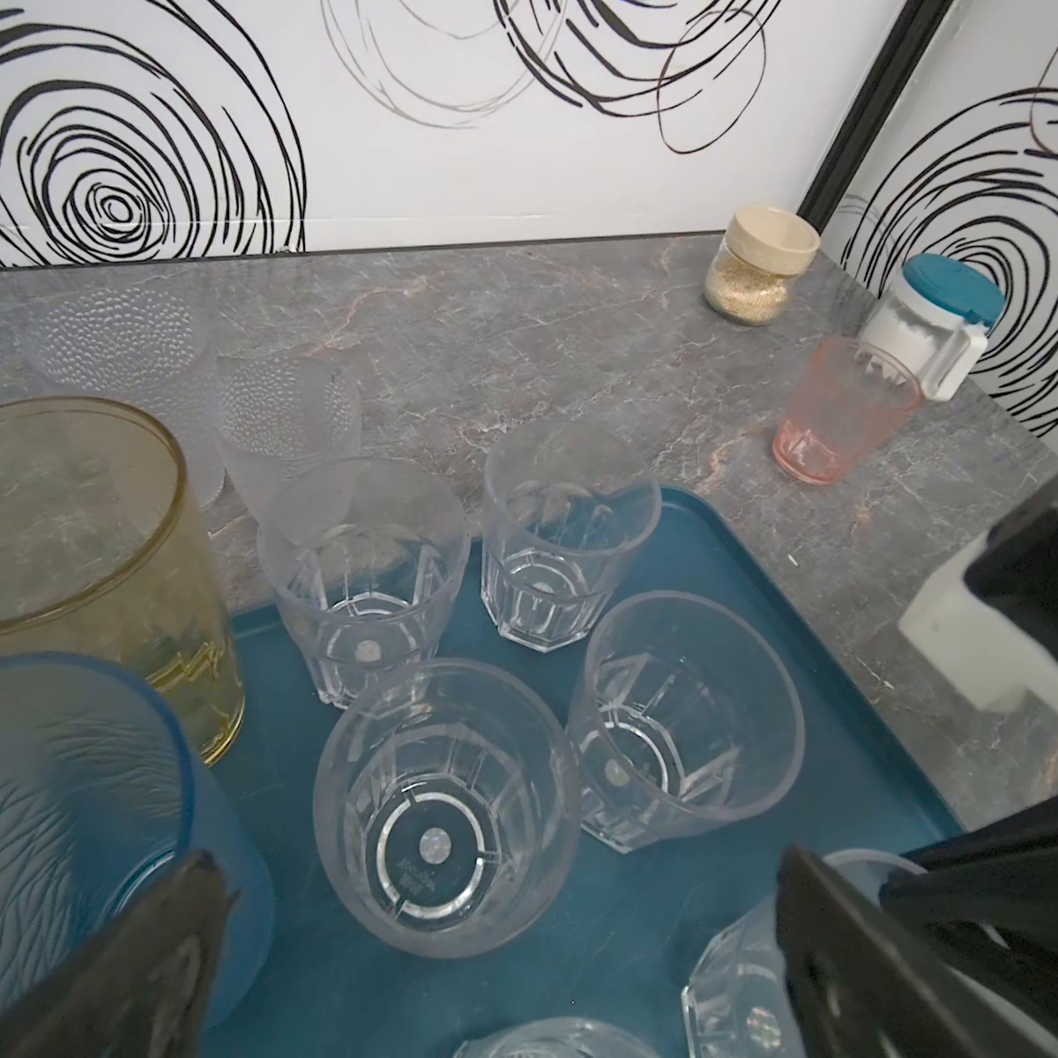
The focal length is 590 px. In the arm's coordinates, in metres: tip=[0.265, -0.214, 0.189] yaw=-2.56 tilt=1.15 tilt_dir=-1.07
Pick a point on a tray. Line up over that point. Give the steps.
Tray: at (604, 960)
Going straight down, the gripper lands at: (414, 980)
Gap right in the image: about 0.078 m
Gap up in the image: about 0.005 m
Image right, in the arm's axes = (cos(yaw), sin(yaw)) = (cos(-2.56), sin(-2.56)) = (-0.836, -0.549)
Image up, in the arm's axes = (-sin(yaw), cos(yaw)) = (0.549, -0.836)
Move = gap right * image right + gap up * image up = 0.078 * (-0.836, -0.549) + 0.005 * (0.549, -0.836) = (-0.062, -0.047) m
Target = tip + move = (0.265, -0.214) + (-0.062, -0.047) = (0.203, -0.261) m
Length of the move = sqrt((-0.062)^2 + (-0.047)^2) = 0.078 m
Lined up before the move (within 0.02 m)? 0.078 >= 0.02, so no
